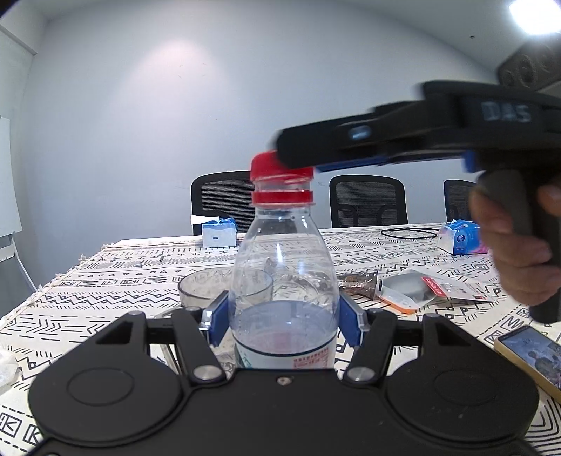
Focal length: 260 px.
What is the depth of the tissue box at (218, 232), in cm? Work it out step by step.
Actual size ≈ 10.4 cm
Endpoints: (202, 234), (236, 231)
Size in the image = √((236 − 202)² + (234 − 231)²) = 34 px
Depth = focal length × actual size ÷ size in the image = 260 × 10.4 ÷ 34 = 79.5 cm
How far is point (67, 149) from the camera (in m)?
1.502
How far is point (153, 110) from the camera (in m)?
1.699
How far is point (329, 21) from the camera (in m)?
1.942
